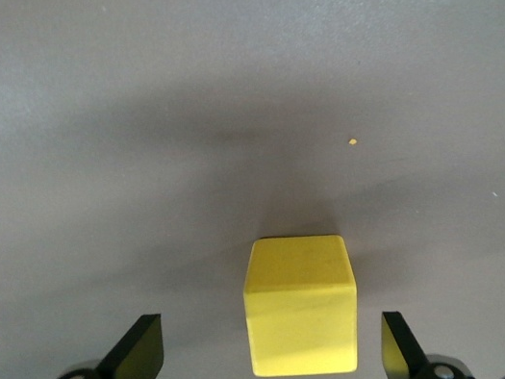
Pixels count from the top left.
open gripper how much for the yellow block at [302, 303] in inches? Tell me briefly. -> roughly 1.9 in
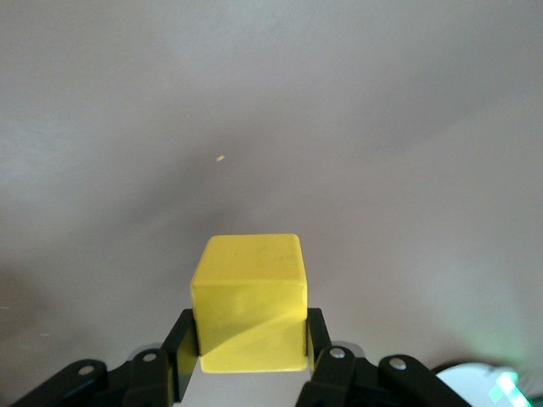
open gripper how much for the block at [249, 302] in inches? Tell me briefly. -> roughly 1.9 in
